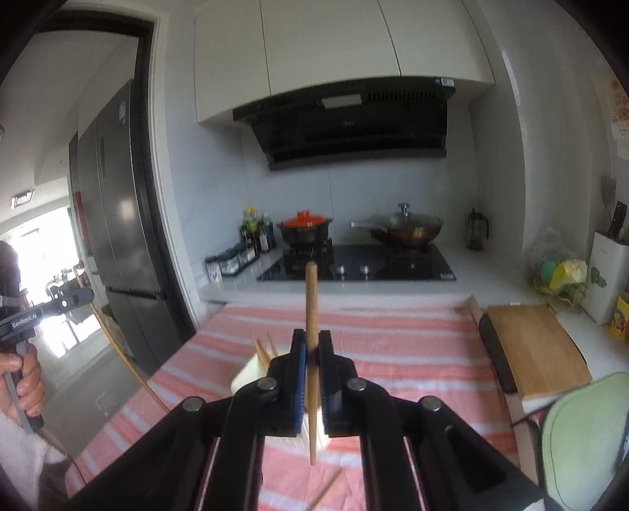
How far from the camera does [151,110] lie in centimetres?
61.2

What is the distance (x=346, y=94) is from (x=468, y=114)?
68.0 cm

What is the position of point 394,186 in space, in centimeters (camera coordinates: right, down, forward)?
(41.6, -42.4, 109.2)

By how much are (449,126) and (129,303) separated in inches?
77.58

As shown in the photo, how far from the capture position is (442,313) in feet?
2.11

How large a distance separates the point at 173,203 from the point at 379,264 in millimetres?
844

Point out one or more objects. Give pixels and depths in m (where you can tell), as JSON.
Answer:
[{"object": "wok", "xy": [405, 230], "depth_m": 0.789}, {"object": "loose chopstick", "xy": [326, 491]}, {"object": "white holder", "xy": [252, 374]}, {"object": "red-lidded pot", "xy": [305, 228], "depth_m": 0.960}, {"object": "green plate", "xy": [582, 432]}, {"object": "stove", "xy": [354, 267], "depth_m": 0.928}]

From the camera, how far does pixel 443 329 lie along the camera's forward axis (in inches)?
22.76

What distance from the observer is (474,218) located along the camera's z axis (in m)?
0.91

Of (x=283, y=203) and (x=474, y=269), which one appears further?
(x=283, y=203)

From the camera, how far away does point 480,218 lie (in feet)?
2.90

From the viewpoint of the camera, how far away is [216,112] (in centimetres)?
81.9

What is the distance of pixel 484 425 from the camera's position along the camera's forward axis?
0.29 m

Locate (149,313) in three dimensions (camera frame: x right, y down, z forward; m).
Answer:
(-0.843, 0.219, 1.057)

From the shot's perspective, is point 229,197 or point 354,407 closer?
point 354,407

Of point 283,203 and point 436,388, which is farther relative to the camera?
point 283,203

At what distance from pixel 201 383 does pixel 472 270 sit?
3.122 ft

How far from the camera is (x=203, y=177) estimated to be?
0.95 meters
